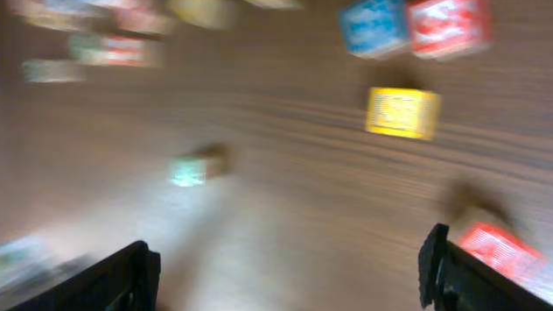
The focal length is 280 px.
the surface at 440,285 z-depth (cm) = 8.7
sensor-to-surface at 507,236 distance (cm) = 17.1
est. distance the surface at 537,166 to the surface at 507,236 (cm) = 5.2
